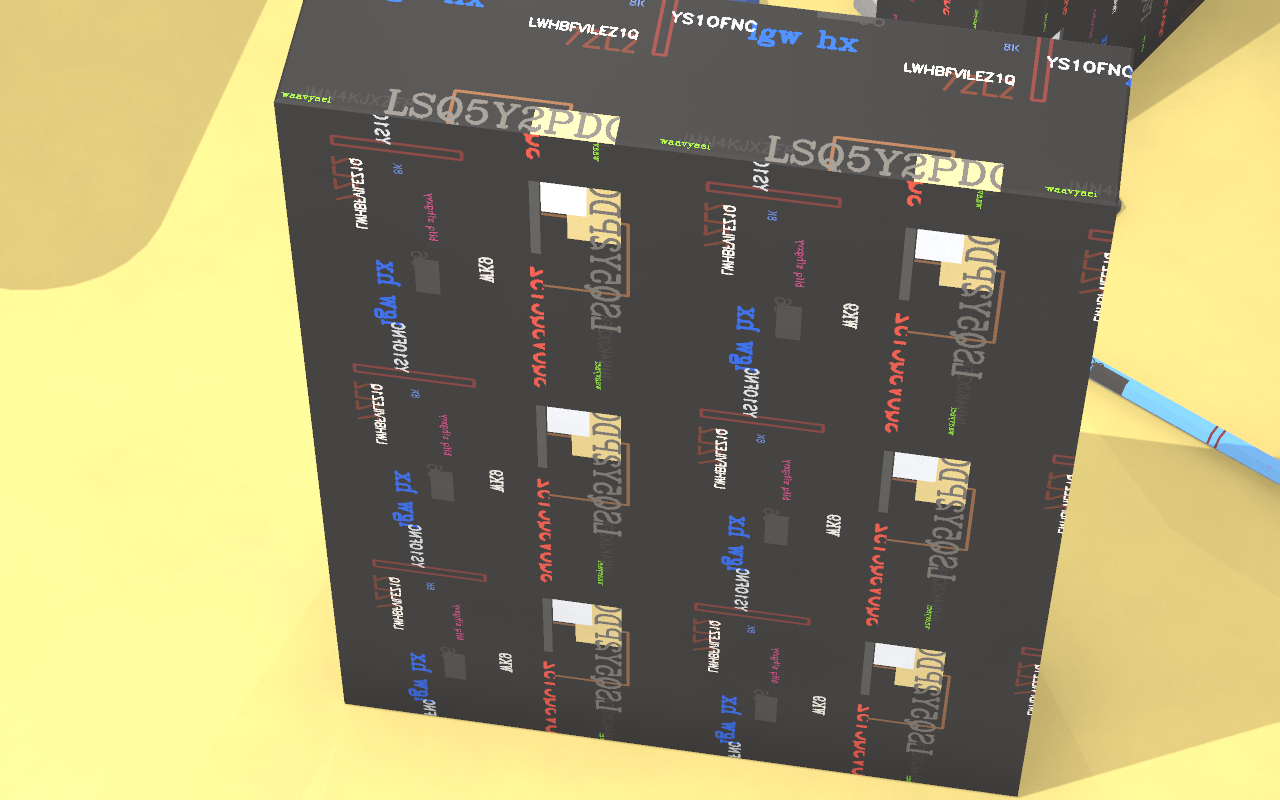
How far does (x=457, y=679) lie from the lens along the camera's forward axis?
1.135 m

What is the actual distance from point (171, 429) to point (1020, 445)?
0.347 metres

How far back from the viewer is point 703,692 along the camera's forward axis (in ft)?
3.668

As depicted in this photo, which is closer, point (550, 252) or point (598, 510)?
point (550, 252)

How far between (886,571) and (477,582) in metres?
0.125

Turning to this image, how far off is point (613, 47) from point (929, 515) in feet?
0.574

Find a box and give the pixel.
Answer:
[699, 366]

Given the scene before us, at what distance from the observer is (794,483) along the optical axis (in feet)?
3.353

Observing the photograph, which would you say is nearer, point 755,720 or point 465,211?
point 465,211

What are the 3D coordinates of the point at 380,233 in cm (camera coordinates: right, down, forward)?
(-6.8, -4.4, 96.1)

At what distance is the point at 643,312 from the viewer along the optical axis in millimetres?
970

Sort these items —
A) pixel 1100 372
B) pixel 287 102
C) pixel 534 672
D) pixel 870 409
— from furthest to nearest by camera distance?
1. pixel 1100 372
2. pixel 534 672
3. pixel 870 409
4. pixel 287 102

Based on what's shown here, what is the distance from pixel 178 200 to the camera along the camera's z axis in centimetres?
128.0

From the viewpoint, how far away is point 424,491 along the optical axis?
1054 millimetres

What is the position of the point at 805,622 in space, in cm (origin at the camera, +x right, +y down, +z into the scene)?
(4.9, 6.6, 107.8)

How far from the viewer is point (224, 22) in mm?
1330

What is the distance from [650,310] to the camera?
3.179 ft

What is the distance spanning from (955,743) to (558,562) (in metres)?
0.141
